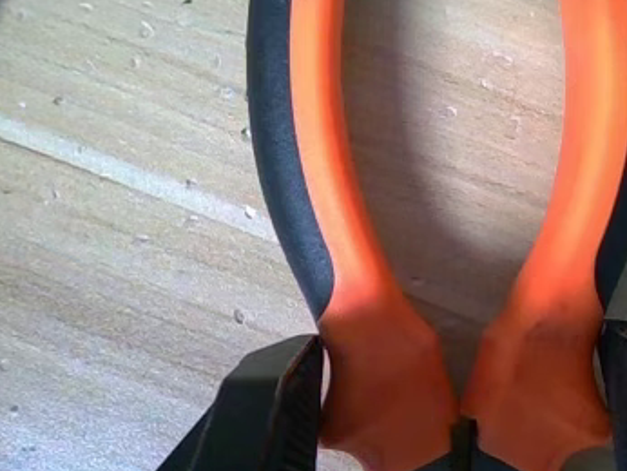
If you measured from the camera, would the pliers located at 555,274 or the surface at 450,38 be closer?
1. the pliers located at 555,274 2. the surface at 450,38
1
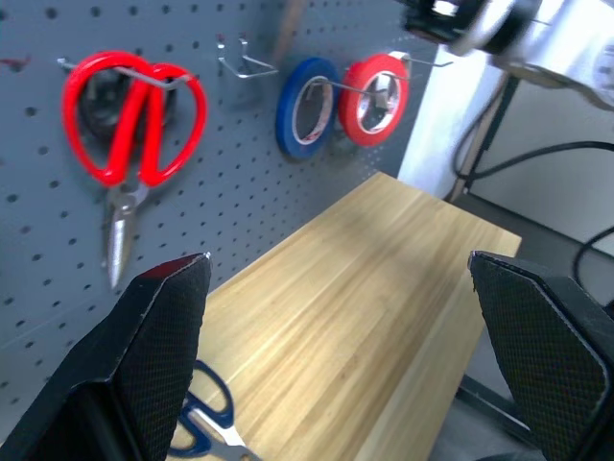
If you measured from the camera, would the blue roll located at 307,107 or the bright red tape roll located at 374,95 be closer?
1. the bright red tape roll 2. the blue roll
2
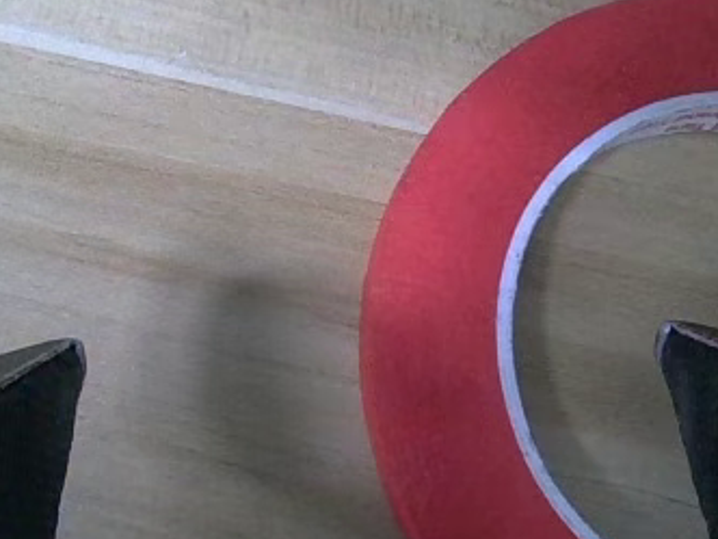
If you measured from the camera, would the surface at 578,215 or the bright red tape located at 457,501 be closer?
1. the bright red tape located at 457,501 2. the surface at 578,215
1
